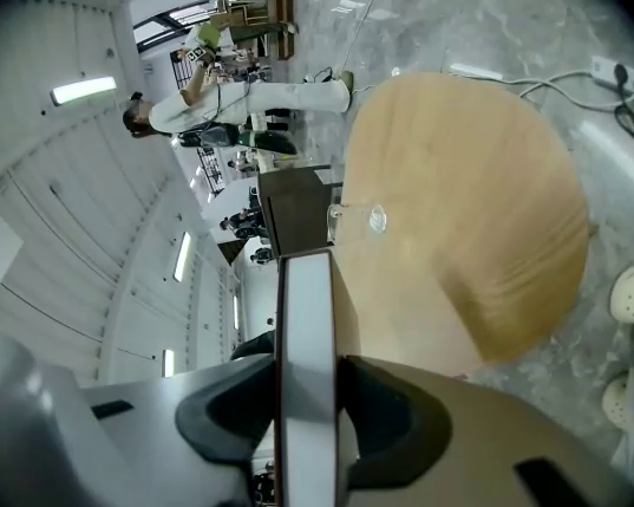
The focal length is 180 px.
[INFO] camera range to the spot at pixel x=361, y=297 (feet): 1.7
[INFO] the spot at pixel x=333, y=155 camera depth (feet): 5.2
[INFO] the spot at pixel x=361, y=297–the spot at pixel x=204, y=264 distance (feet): 14.9
